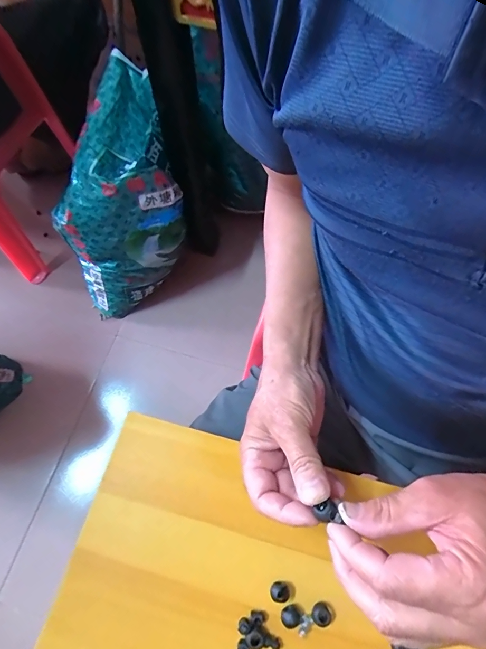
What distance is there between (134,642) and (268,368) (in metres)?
0.247

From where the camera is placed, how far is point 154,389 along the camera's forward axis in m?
0.818

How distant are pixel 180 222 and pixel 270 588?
69.2cm

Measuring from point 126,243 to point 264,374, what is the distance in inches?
21.98

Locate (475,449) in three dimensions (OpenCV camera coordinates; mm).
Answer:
(245, 131, 354)

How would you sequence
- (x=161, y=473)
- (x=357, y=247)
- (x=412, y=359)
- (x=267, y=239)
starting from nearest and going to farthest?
(x=357, y=247), (x=412, y=359), (x=161, y=473), (x=267, y=239)

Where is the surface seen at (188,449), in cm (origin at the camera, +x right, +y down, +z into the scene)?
(-5.3, 12.3, 33.4)

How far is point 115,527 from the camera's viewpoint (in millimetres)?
301

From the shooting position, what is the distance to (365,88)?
0.556ft

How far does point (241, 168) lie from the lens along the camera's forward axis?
2.727 feet

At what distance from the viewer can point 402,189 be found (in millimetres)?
193

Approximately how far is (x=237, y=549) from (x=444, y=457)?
240 mm

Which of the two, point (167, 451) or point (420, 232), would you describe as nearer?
point (420, 232)

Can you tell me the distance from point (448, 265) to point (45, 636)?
0.409 m

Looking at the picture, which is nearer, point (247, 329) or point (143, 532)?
point (143, 532)

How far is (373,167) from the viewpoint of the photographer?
195 millimetres

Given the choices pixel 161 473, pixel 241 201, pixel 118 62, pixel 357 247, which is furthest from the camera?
pixel 241 201

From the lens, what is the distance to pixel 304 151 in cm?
22.1

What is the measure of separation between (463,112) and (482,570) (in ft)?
0.716

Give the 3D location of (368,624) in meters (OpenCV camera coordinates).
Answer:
(0.104, 0.249, 0.277)

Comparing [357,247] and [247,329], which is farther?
[247,329]

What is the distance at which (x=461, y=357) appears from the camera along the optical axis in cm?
25.8

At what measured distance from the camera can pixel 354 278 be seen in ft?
0.974
